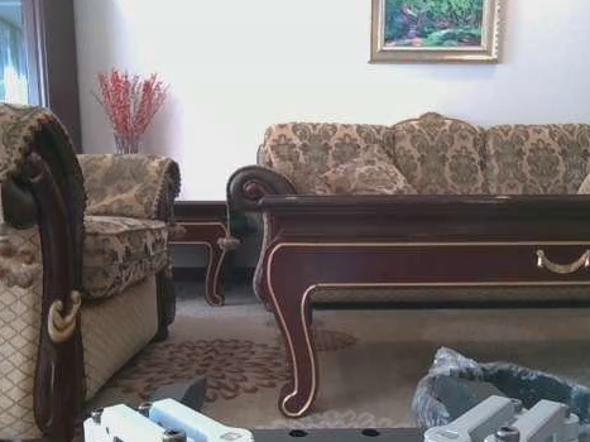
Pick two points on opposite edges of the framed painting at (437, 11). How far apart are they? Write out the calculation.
Real size ≈ 77.7 cm
Edge pixels: (373, 11), (502, 11)
Apparent size = 502 - 373 = 129 px
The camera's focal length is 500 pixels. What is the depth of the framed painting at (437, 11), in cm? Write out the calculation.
Depth = focal length · real size / apparent size = 500 · 77.7 / 129 = 301.2 cm
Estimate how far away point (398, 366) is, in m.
1.51
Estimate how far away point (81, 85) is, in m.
3.04
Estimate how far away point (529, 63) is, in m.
3.04
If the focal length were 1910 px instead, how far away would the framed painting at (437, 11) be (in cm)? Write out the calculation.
Depth = focal length · real size / apparent size = 1910 · 77.7 / 129 = 1150.4 cm
